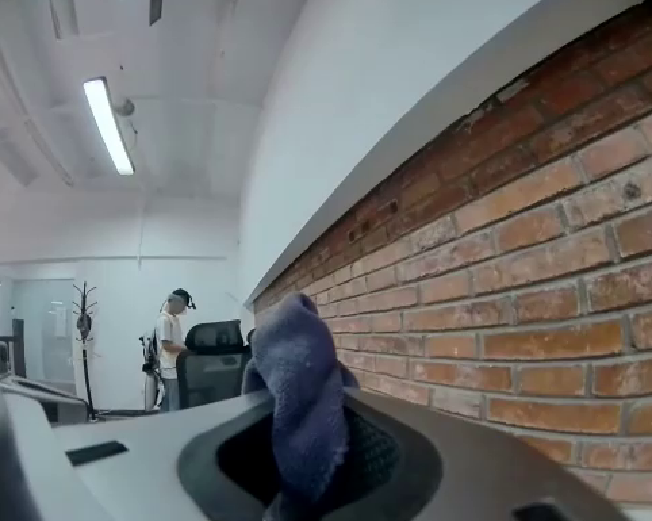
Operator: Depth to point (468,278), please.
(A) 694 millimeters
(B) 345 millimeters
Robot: B
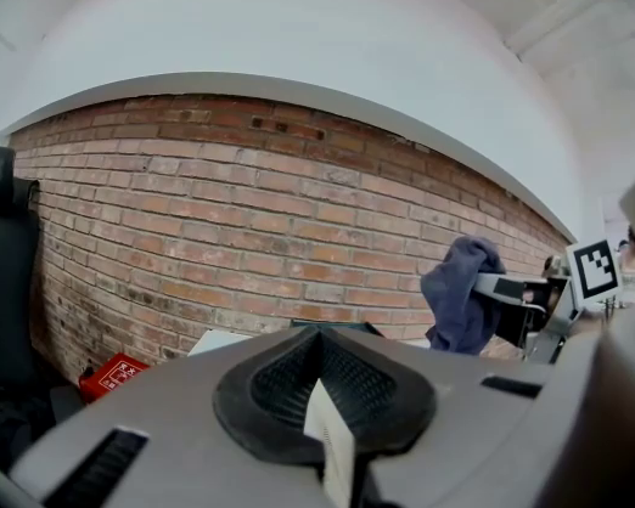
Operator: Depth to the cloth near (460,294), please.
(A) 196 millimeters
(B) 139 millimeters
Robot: A
